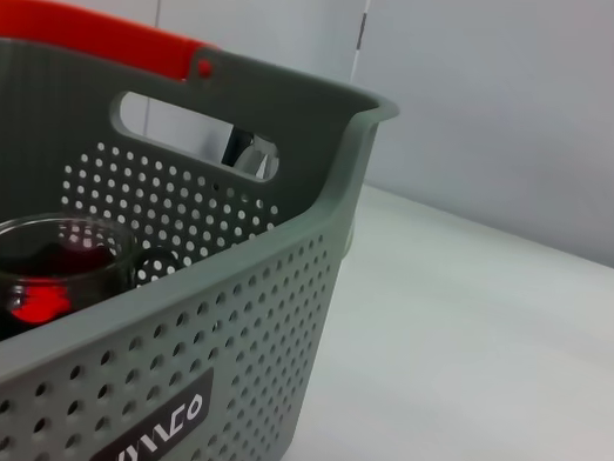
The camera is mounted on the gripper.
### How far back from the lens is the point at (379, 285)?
62.5 centimeters

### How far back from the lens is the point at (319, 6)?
76.7 centimeters

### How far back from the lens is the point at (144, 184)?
42.5 centimeters

